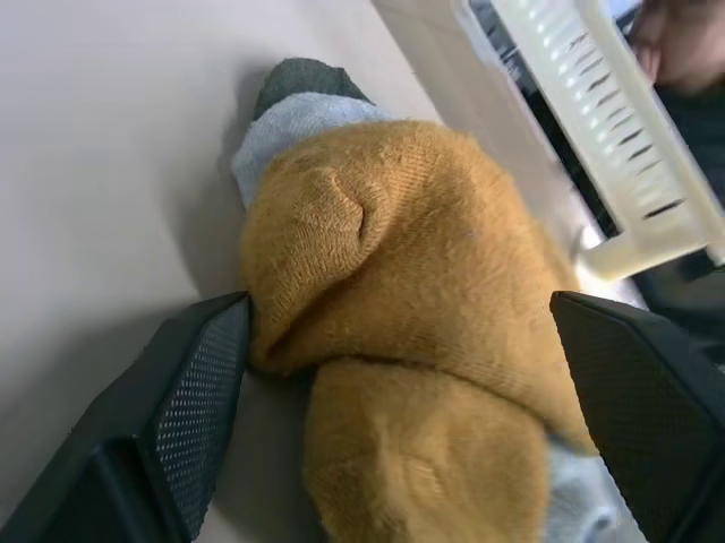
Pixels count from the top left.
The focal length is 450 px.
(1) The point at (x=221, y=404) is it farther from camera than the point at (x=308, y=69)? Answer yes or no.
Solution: no
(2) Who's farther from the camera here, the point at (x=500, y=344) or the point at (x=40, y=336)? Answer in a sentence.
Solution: The more distant is the point at (x=500, y=344).
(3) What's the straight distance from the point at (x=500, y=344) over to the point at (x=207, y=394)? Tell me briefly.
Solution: Just about 2.6 inches.
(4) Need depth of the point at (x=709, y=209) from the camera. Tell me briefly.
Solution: Approximately 9.4 inches.
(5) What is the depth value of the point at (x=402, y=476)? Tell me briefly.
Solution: Roughly 3.2 inches.
